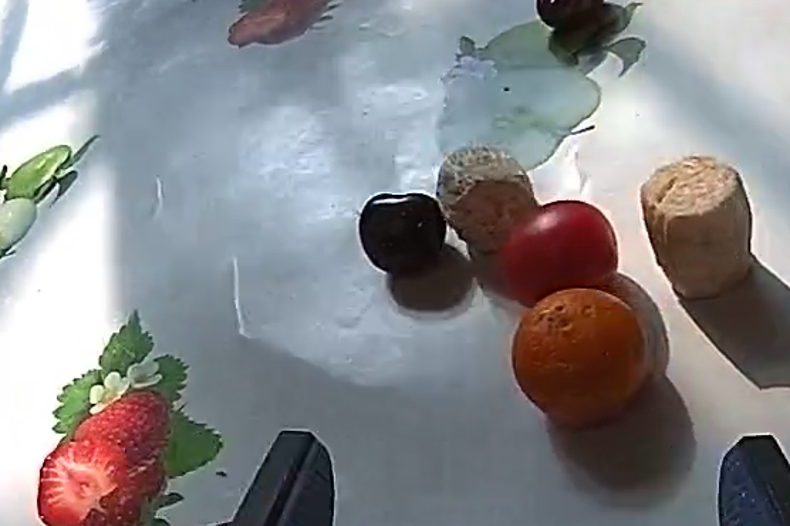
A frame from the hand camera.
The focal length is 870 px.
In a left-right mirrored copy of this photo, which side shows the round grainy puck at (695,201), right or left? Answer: left
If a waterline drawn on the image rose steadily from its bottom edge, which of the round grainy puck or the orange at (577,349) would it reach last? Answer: the round grainy puck
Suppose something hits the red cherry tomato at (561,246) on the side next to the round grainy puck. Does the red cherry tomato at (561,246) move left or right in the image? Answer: left
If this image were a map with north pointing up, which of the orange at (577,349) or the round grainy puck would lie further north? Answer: the round grainy puck
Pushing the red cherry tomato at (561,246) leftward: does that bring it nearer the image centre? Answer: yes
